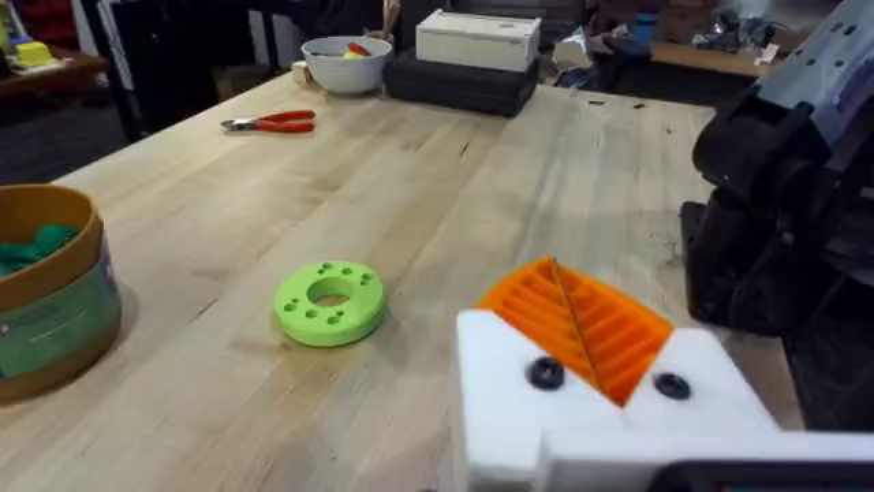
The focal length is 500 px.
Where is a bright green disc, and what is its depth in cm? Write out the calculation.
Location: (320, 325)
Opposite edges: (275, 304), (384, 304)
Size in pixels = 384 - 275 = 109 px
Physical size ~ 8.5 cm
Depth = focal length * physical size / size in pixels = 500 * 8.5 / 109 = 39.0 cm
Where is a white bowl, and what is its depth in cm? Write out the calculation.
Location: (344, 75)
Opposite edges: (309, 65), (383, 65)
Size in pixels = 383 - 309 = 74 px
Physical size ~ 11.9 cm
Depth = focal length * physical size / size in pixels = 500 * 11.9 / 74 = 80.4 cm
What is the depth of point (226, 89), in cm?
234.8
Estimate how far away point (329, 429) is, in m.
0.322
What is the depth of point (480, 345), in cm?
12.2
